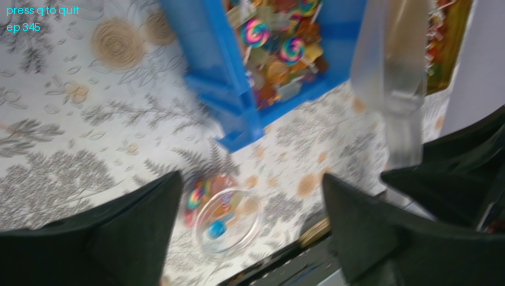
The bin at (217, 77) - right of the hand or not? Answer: No
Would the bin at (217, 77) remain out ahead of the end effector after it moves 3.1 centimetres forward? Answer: Yes
